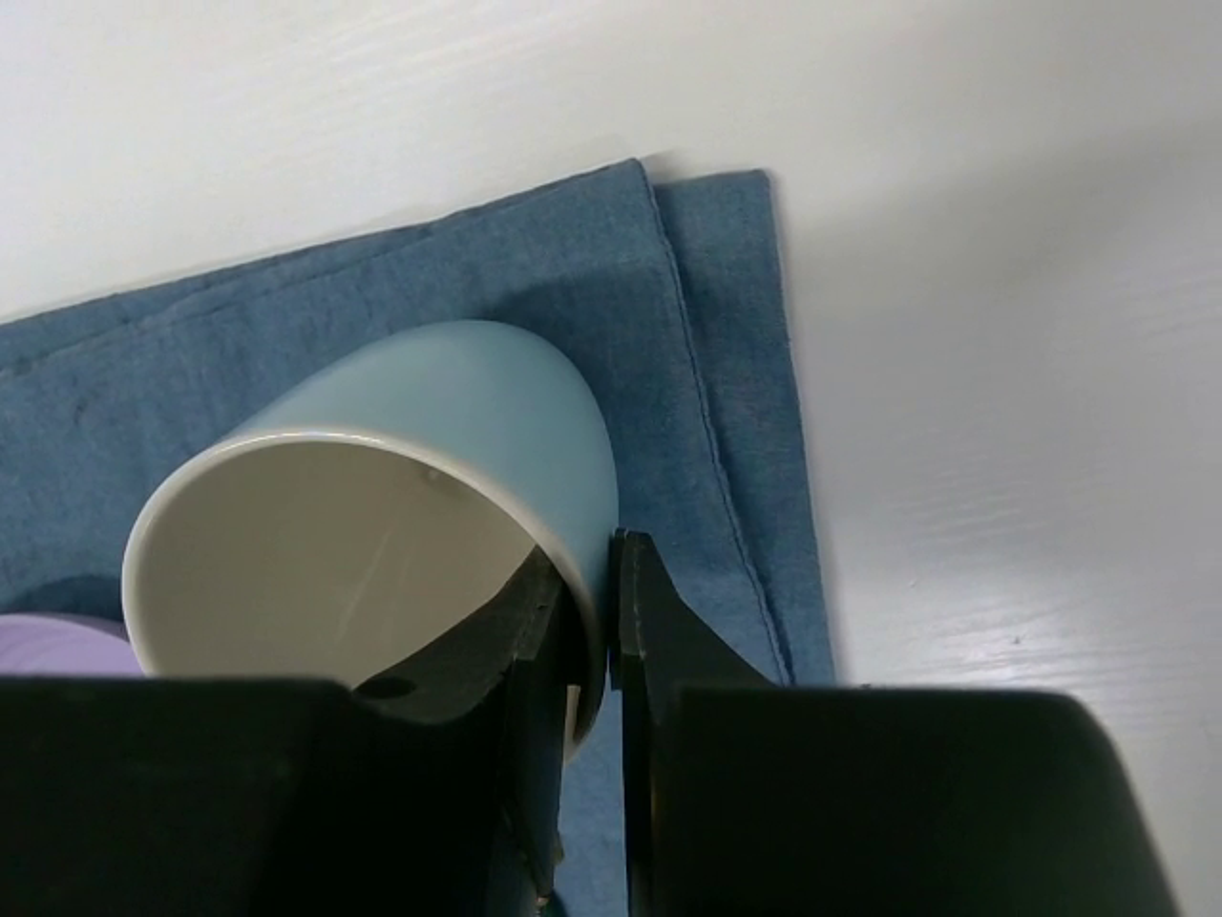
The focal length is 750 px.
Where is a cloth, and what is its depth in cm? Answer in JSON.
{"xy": [646, 281], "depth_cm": 20.9}
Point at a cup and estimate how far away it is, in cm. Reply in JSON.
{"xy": [358, 516], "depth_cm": 18.2}
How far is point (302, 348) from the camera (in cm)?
23.3
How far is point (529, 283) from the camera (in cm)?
21.5
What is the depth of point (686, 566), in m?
0.224
